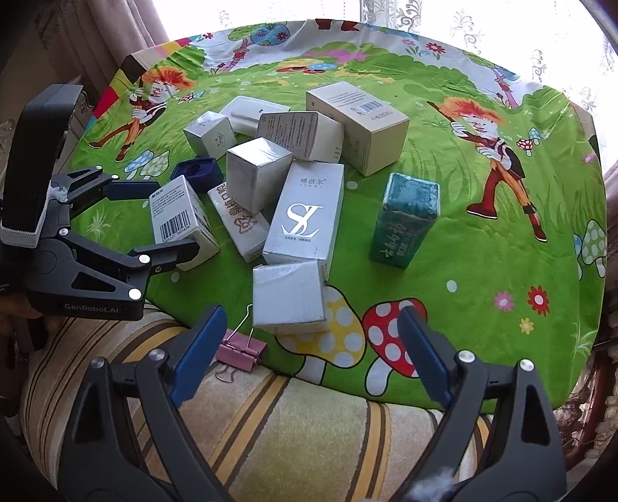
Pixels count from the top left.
How much distance separates the camera from the striped cushion @ x=289, y=424, in inches? Just the number.

3.8

How much distance separates the camera from the pink binder clip @ x=241, y=349, in inches? Just the number.

5.3

How much distance separates the camera from pixel x=304, y=271, in inches? Just the number.

5.0

